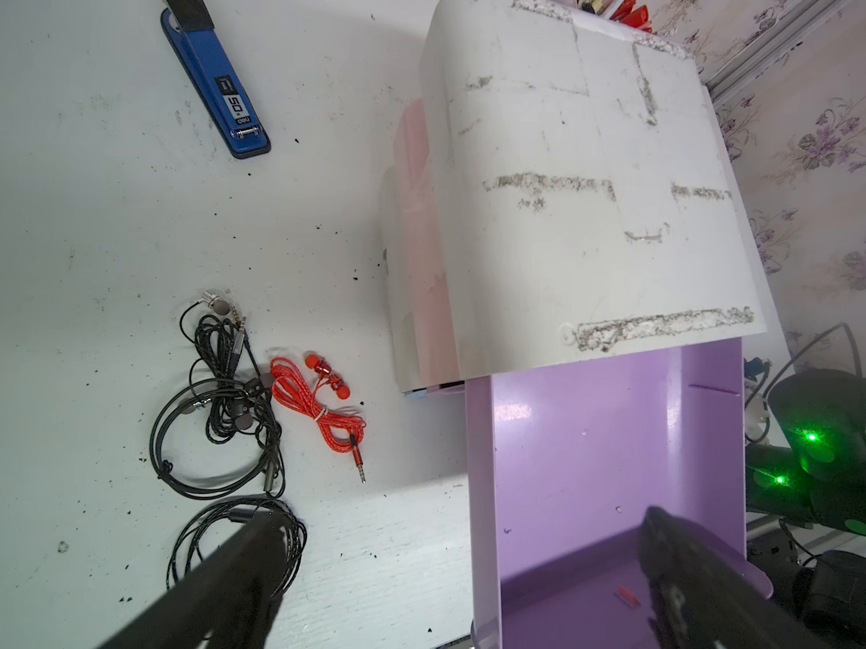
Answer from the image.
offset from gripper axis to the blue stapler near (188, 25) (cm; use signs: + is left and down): +23.2, -15.8
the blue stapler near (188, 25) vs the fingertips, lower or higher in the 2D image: higher
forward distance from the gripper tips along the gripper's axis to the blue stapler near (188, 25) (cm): 32.1
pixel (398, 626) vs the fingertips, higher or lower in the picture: lower
